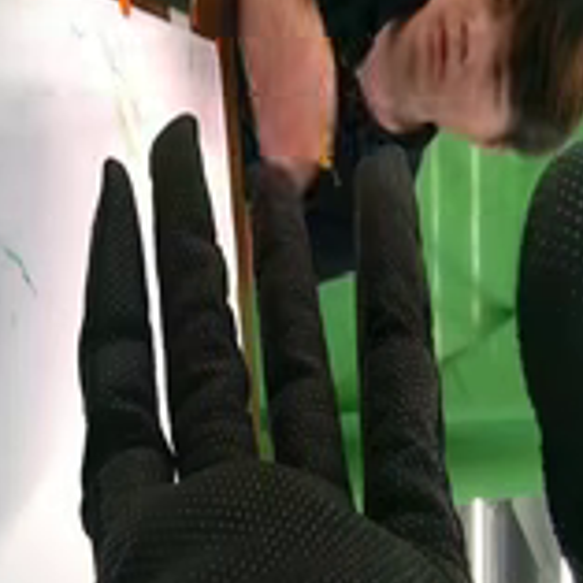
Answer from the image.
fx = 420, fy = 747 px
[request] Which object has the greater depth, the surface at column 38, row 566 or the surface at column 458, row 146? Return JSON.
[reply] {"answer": "surface at column 458, row 146"}
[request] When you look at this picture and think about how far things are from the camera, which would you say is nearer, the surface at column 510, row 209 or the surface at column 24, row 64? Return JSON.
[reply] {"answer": "surface at column 24, row 64"}
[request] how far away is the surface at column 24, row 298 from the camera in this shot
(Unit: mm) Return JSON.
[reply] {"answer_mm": 165}
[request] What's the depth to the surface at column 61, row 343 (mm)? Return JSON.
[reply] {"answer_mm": 186}
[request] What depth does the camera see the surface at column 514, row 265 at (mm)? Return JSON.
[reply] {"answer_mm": 1412}
